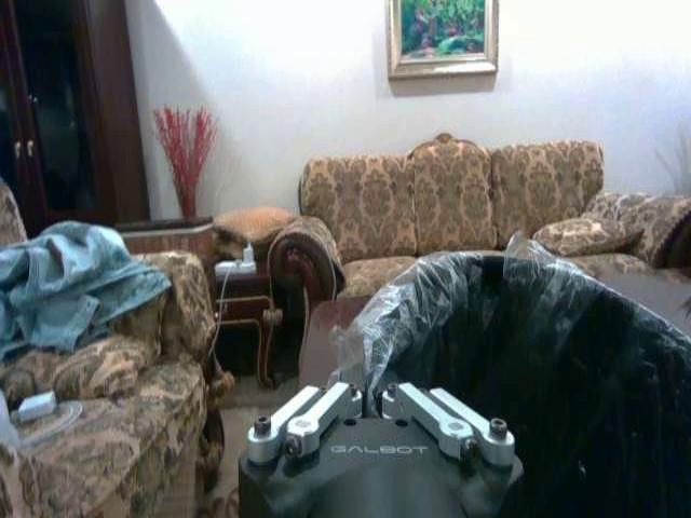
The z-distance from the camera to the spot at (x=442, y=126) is 8.2 feet.
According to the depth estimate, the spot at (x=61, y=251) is 3.2 feet from the camera.
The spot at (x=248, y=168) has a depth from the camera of 8.1 feet.
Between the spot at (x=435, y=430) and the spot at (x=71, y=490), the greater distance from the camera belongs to the spot at (x=71, y=490).
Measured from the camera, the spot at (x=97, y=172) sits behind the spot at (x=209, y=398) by 2.7 feet.
